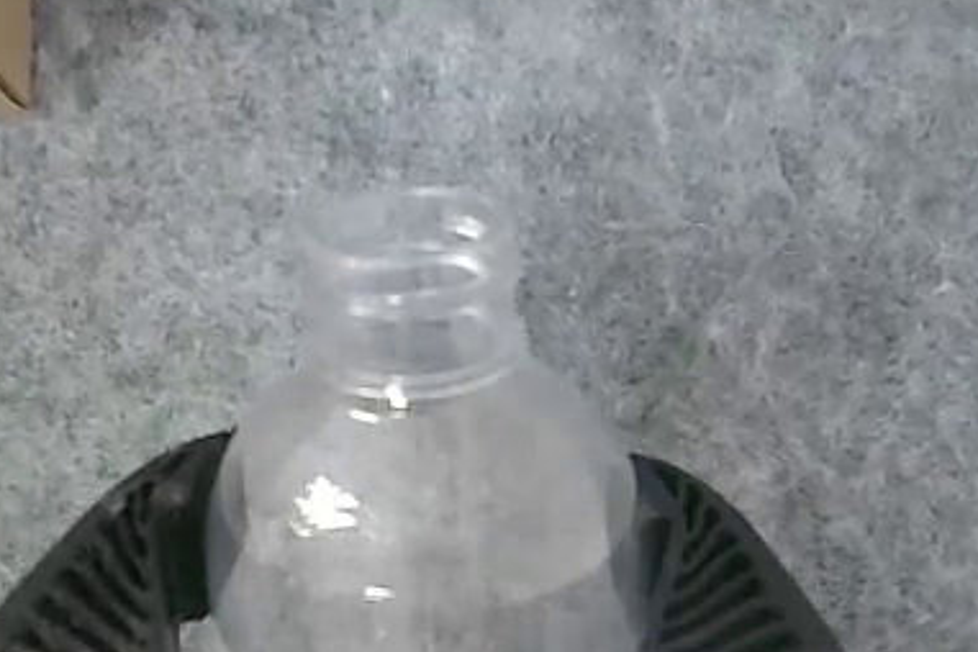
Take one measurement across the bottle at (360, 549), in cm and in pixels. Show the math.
Physical size ~ 4.6 cm
Edges: (209, 549), (635, 549)
Size in pixels = 635 - 209 = 426 px
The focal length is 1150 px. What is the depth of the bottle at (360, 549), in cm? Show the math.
Depth = focal length * physical size / size in pixels = 1150 * 4.6 / 426 = 12.4 cm
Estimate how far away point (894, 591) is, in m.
0.196
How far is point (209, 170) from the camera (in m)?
0.191
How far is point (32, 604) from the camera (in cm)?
10.2
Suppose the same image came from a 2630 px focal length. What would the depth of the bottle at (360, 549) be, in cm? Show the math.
Depth = focal length * physical size / size in pixels = 2630 * 4.6 / 426 = 28.4 cm
